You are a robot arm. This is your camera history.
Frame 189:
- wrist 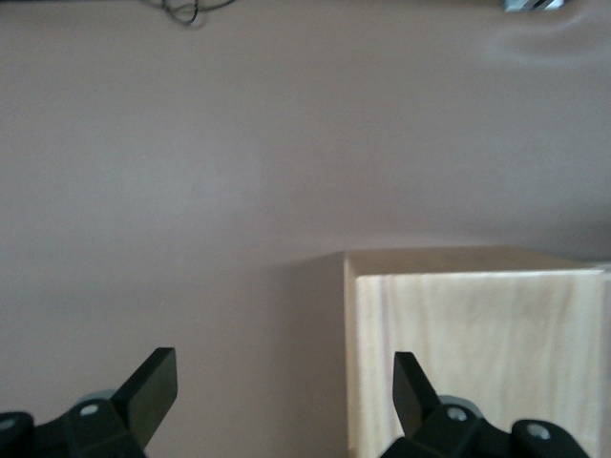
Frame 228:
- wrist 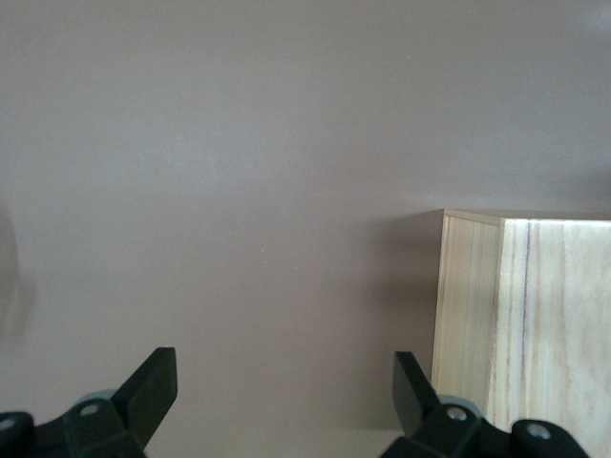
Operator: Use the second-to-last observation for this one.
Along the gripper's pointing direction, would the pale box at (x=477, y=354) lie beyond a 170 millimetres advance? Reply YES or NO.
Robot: YES.
